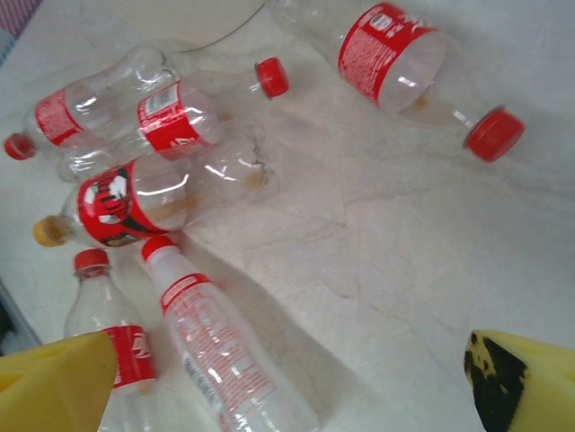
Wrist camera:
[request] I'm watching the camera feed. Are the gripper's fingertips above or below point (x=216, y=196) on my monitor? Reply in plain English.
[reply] In the image, the gripper's fingertips are below point (x=216, y=196).
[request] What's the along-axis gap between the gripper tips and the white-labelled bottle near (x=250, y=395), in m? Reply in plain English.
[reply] The along-axis distance from the fingertips to the white-labelled bottle near (x=250, y=395) works out to 0.075m.
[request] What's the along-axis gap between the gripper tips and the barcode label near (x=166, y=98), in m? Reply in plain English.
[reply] The along-axis distance from the fingertips to the barcode label near (x=166, y=98) works out to 0.243m.
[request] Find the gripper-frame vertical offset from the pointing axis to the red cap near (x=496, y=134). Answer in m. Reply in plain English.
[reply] The gripper's vertical error to the red cap near (x=496, y=134), expressed in its own frame, is 0.025m up.
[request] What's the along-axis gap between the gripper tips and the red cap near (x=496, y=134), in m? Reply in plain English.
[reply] The along-axis distance from the fingertips to the red cap near (x=496, y=134) works out to 0.138m.
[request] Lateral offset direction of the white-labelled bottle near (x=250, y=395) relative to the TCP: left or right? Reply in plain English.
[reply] The white-labelled bottle near (x=250, y=395) is positioned to the gripper's left.
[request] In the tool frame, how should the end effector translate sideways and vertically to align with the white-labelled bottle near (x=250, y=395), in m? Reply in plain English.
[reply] The in-plane displacement from the gripper axis to the white-labelled bottle near (x=250, y=395) amounts to 0.022m to the left and 0.118m down.
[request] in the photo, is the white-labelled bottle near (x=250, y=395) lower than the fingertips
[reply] Yes.
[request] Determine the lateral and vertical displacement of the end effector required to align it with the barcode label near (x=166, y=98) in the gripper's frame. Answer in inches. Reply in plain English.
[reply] The in-plane displacement from the gripper axis to the barcode label near (x=166, y=98) amounts to 4.0in to the left and 1.2in up.
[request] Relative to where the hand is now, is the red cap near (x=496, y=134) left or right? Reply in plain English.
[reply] Relative to the end effector, the red cap near (x=496, y=134) falls on the right.
